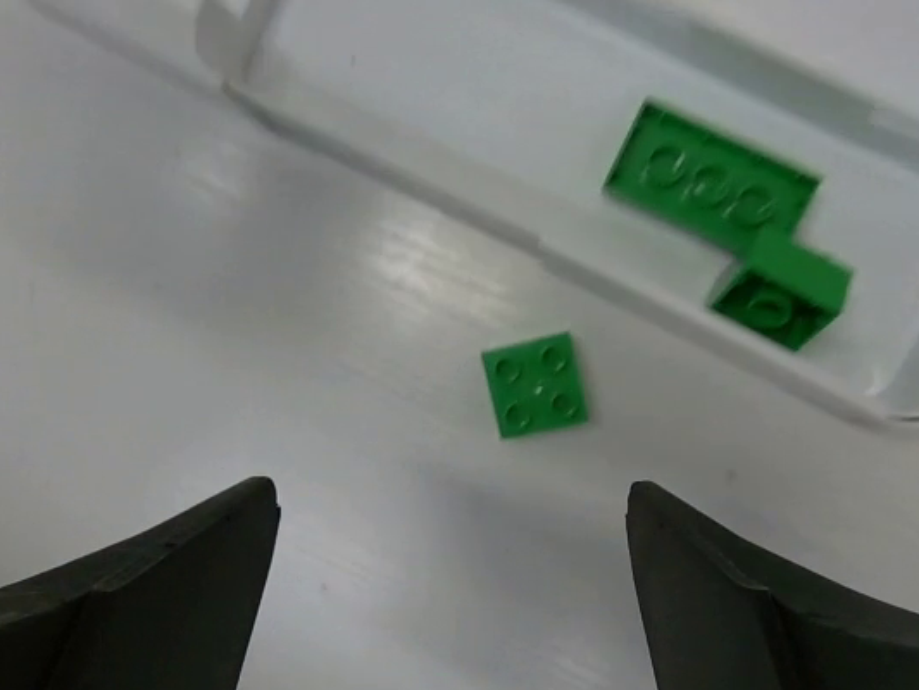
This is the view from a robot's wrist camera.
If the gripper closed right now aiming at the green lego @ (788, 292), on which side of the green lego @ (788, 292), from the camera's view, would the gripper close, left or right?
Options: left | right
left

To place a cup beside the small green plastic brick @ (535, 383) on the side away from the green lego @ (788, 292), should it go left or right of the small green plastic brick @ (535, 383) in the image?
Options: right | left
left

